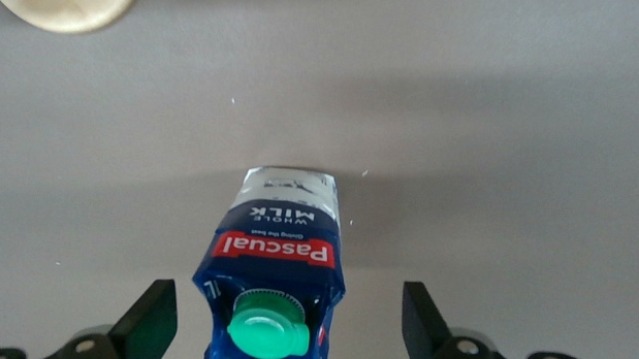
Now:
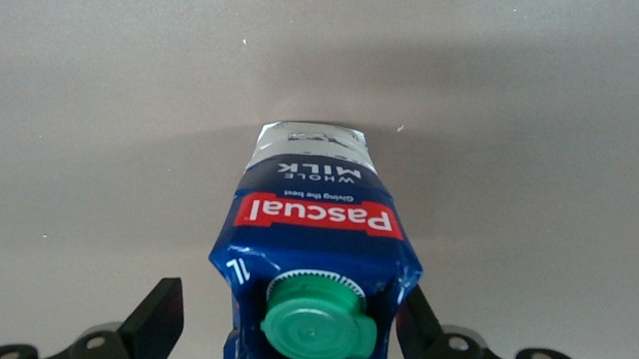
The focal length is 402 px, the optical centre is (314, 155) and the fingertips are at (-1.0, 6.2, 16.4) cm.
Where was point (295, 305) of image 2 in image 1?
[253, 315]
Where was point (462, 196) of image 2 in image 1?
[422, 229]
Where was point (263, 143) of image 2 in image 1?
[245, 187]
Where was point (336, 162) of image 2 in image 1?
[296, 206]
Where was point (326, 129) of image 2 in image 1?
[299, 175]
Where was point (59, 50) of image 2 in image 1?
[78, 106]
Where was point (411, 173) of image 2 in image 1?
[375, 210]
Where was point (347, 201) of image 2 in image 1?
[298, 238]
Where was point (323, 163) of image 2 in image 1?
[286, 207]
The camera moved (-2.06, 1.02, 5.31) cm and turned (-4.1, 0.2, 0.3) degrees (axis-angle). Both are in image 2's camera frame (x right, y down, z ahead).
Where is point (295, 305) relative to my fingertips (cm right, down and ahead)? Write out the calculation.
Same point in image 1: (253, 315)
Lens distortion: small
Without the rotation = (253, 315) rotated by (4.1, -0.2, -0.3) degrees = (254, 283)
Parallax in x = 254 − 295 = -41 px
Pixels from centre = 254 − 314 = -60 px
Depth = (focal length × move right − pixels from centre × move ahead) ÷ parallax = (402 × (-2.06) − (-60) × 5.31) ÷ (-41) = (-828.12 − (-318.6)) ÷ (-41) = -509.52 ÷ (-41) = 12.4 cm
Right of the camera = (x − centre x) × depth ÷ focal length = (295 − 314) × 12.4 ÷ 402 = -0.6 cm
Down from the camera = (y − centre y) × depth ÷ focal length = (305 − 155) × 12.4 ÷ 402 = 4.6 cm
From the fingertips = (right, down, depth) − fingertips = (-0.6, 4.6, 12.4) − (-1.0, 6.2, 16.4) = (0.4, -1.6, -4.0) cm
Between the fingers? no
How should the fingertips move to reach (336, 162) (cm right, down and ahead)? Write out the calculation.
Same point in image 1: (296, 206)
Lens distortion: small
Without the rotation = (296, 206) rotated by (4.1, -0.2, -0.3) degrees = (295, 177)
Parallax in x = 295 − 336 = -41 px
Pixels from centre = 295 − 314 = -19 px
Depth = (focal length × move right − pixels from centre × move ahead) ÷ parallax = (402 × (-2.06) − (-19) × 5.31) ÷ (-41) = (-828.12 − (-100.89)) ÷ (-41) = -727.23 ÷ (-41) = 17.7 cm
Right of the camera = (x − centre x) × depth ÷ focal length = (336 − 314) × 17.7 ÷ 402 = 1.0 cm
Down from the camera = (y − centre y) × depth ÷ focal length = (162 − 155) × 17.7 ÷ 402 = 0.3 cm
From the fingertips = (right, down, depth) − fingertips = (1.0, 0.3, 17.7) − (-1.0, 6.2, 16.4) = (2.0, -5.9, 1.3) cm
Between the fingers? no
